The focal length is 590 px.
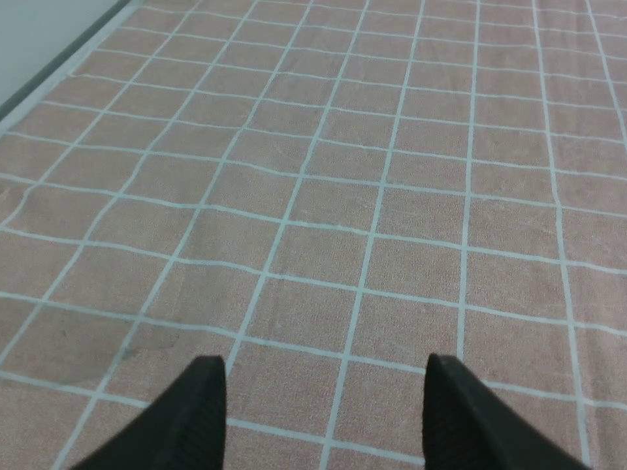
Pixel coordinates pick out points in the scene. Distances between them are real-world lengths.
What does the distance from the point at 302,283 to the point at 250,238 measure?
0.128ft

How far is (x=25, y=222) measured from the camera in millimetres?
295

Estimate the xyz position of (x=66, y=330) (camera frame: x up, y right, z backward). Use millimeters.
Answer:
(-40, -104, -248)

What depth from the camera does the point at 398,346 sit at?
0.247 metres

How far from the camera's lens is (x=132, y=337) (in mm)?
246

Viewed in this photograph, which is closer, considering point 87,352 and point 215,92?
point 87,352

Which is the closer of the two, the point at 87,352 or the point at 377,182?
the point at 87,352

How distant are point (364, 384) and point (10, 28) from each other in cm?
39.4

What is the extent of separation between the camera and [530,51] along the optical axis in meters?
0.441

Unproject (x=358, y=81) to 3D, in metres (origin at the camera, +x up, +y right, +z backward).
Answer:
(0.105, 0.031, -0.405)

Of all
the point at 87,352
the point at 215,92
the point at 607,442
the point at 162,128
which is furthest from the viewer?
the point at 215,92

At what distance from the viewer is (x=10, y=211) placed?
11.85 inches

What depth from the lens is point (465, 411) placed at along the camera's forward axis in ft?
0.302

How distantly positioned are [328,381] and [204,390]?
0.464ft

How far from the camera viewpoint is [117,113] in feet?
1.216

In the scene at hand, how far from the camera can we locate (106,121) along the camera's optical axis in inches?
14.30

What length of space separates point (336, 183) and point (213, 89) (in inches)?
4.92

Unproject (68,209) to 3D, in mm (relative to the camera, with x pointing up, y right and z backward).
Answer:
(13, -126, -303)

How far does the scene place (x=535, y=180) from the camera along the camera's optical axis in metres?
0.331

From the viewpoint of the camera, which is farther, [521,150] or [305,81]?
[305,81]

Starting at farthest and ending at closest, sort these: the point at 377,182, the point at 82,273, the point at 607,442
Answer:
the point at 377,182, the point at 82,273, the point at 607,442

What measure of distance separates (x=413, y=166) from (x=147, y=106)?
17.3cm

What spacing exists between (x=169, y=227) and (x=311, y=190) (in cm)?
7.8
